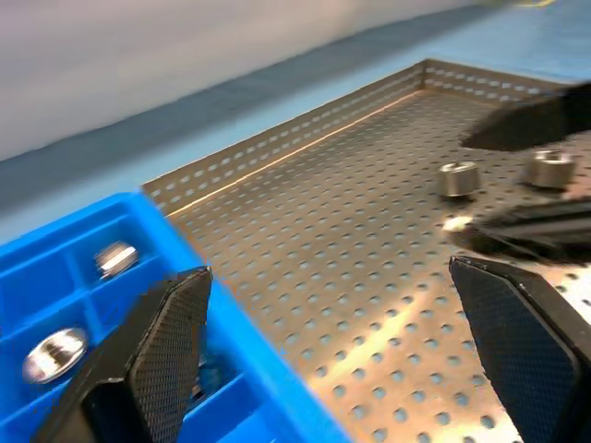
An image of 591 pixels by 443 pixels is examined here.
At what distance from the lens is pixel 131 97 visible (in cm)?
52.2

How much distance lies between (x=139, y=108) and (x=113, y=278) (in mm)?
386

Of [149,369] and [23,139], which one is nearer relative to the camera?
[149,369]

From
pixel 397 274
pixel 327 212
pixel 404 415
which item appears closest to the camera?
pixel 404 415

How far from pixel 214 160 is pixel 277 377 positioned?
259 mm

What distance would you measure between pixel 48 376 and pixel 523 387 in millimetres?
225

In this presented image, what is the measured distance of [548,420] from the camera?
0.214 feet

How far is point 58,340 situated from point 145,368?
0.601ft

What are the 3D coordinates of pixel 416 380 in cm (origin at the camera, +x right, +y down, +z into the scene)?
(6.9, 8.8, 20.2)

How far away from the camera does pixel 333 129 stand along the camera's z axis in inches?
17.01

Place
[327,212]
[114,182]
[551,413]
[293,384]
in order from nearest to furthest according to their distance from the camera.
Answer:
[551,413], [293,384], [327,212], [114,182]

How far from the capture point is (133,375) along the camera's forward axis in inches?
2.42

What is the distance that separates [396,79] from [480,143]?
0.842 feet

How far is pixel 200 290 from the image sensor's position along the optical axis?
0.097 metres

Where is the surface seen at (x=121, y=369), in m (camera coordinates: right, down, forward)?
(-0.029, 0.025, 0.061)

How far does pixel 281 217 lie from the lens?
12.98 inches

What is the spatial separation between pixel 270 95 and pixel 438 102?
24.4cm

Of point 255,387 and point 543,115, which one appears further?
point 543,115

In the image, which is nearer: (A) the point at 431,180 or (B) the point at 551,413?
(B) the point at 551,413

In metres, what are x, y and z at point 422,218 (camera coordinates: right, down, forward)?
(0.109, -0.005, 0.306)

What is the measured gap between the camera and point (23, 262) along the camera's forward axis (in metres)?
0.239

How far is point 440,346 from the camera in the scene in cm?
21.5

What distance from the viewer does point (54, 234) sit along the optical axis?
0.248 meters
